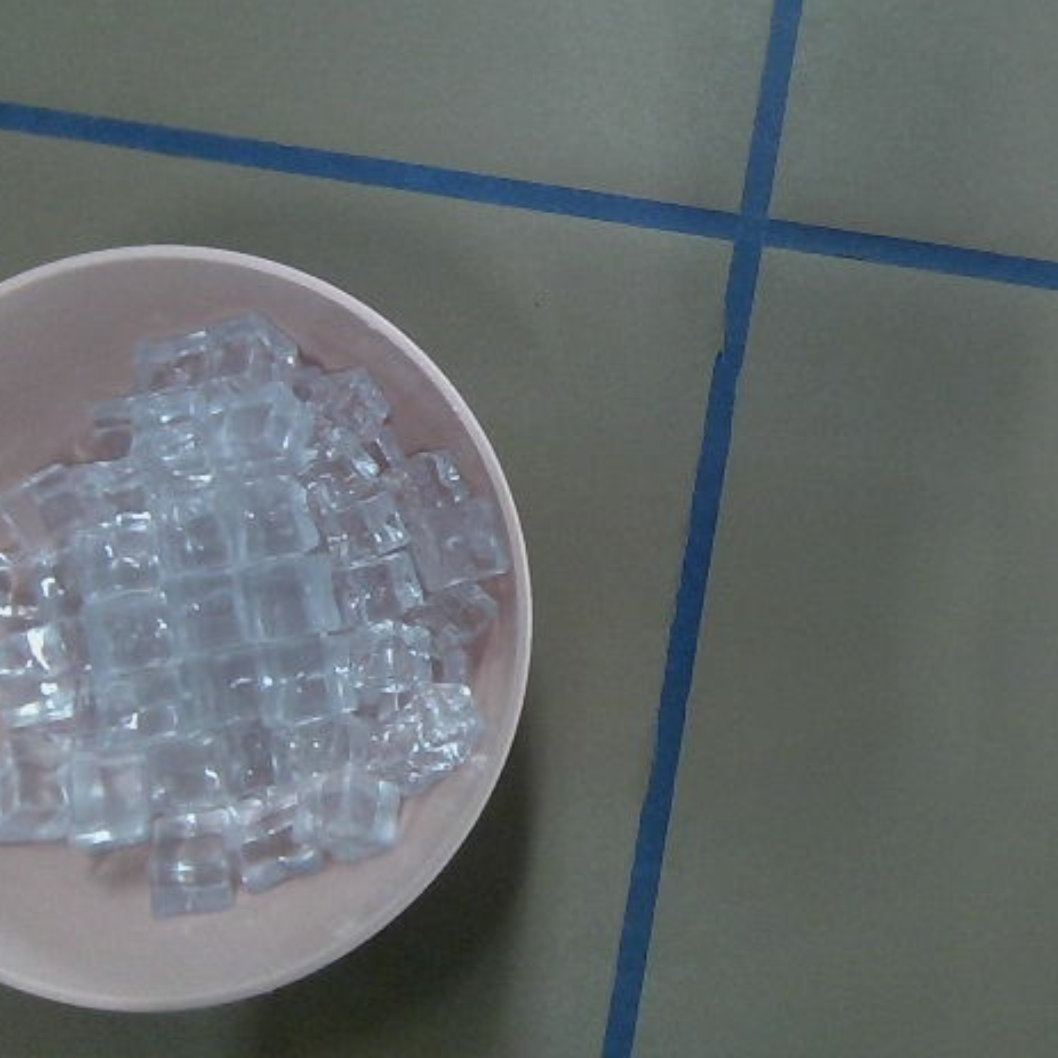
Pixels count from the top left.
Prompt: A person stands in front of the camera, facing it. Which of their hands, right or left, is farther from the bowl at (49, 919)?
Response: left

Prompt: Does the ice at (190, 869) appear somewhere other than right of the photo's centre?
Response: yes

